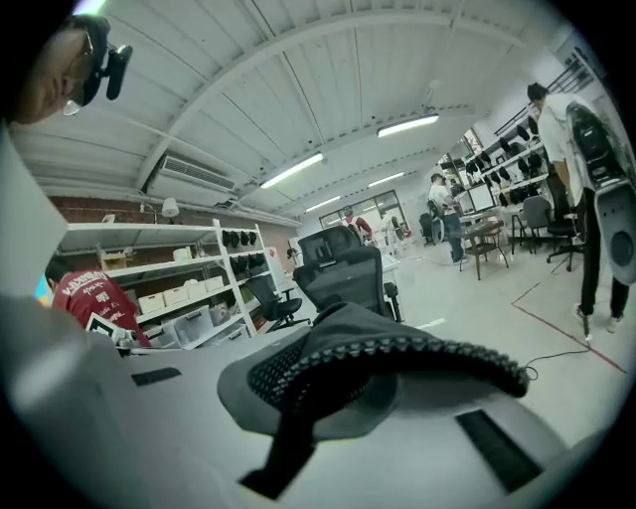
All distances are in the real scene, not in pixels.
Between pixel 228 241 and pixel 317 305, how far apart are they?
1827 millimetres

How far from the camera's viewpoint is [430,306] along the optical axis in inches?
61.74

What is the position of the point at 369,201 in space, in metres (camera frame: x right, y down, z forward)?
(1.911, -1.881, 5.267)

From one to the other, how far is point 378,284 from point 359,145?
3265mm

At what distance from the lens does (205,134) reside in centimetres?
137.2

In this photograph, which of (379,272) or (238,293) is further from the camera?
(238,293)

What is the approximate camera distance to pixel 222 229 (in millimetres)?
2077

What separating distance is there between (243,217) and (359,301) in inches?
142.70

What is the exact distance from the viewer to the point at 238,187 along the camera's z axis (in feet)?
9.608

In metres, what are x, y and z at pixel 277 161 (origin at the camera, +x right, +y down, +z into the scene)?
(-0.760, -1.733, 2.585)

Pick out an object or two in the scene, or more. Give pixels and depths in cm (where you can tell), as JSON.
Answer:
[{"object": "dark cloth", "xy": [397, 342]}, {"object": "chair", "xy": [342, 267], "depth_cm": 81.3}]

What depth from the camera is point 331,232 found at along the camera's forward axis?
2.554 ft

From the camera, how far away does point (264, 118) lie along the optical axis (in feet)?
5.094

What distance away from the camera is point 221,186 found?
2.170m

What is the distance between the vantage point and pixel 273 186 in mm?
3539

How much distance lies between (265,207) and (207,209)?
2.258m

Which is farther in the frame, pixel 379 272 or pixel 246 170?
pixel 246 170
